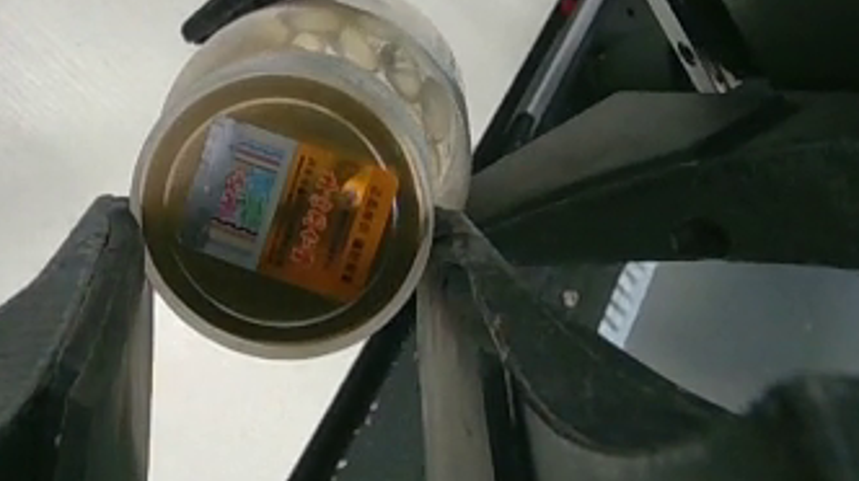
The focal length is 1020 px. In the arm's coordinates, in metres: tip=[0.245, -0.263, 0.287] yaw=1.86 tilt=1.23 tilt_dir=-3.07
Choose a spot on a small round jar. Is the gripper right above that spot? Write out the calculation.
Small round jar: pixel (304, 151)
Spot straight below the gripper: (287, 222)
Gap right in the image ≈ -0.009 m
Gap up in the image ≈ 0.006 m
Image right, in the arm's axes = (cos(yaw), sin(yaw)) = (cos(1.86), sin(1.86)) = (-0.285, 0.958)
Image up, in the arm's axes = (-sin(yaw), cos(yaw)) = (-0.958, -0.285)
Move = gap right × image right + gap up × image up = -0.009 × (-0.285, 0.958) + 0.006 × (-0.958, -0.285) = (-0.003, -0.010) m
New position = tip + move = (0.245, -0.263) + (-0.003, -0.010) = (0.242, -0.273) m
Distance to move = √((-0.003)² + (-0.010)²) = 0.010 m
Lined up (within 0.02 m)? 0.010 < 0.02, so yes
